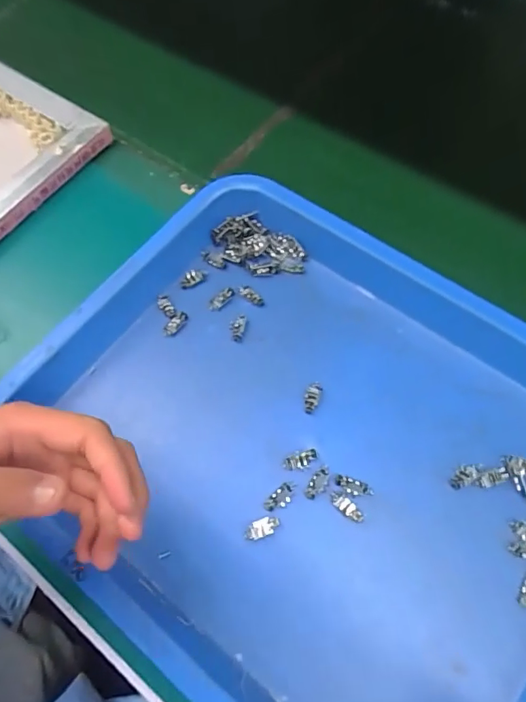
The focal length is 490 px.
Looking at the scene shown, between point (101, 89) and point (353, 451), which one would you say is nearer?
point (353, 451)

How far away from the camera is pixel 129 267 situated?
416 millimetres

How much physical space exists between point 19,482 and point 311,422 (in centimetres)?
22.1

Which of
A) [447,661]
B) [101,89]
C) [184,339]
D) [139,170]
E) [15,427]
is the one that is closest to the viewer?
[15,427]

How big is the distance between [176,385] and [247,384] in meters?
0.061

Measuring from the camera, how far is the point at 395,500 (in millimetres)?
349

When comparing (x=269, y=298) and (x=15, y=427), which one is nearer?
(x=15, y=427)

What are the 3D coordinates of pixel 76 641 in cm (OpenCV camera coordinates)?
(-17.7, 27.4, 44.1)

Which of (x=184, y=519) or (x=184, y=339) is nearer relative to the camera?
(x=184, y=519)

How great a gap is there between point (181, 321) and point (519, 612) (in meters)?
0.329

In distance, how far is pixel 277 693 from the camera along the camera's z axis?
0.997 feet

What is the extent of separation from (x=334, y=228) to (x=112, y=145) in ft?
0.904

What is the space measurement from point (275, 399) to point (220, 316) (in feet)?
0.301

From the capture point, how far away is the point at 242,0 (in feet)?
2.575

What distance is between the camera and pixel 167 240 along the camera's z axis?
1.411ft

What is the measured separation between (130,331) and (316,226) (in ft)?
0.609

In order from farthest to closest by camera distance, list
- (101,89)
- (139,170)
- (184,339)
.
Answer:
(101,89), (139,170), (184,339)

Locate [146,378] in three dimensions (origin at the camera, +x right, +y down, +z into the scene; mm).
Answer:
(-99, 24, 408)

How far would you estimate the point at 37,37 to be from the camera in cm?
78.4

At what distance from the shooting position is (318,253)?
444 mm

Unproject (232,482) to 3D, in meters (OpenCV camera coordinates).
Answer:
(-0.023, 0.099, 0.360)

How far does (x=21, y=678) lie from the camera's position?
1.092ft

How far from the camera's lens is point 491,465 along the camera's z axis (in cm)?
35.7
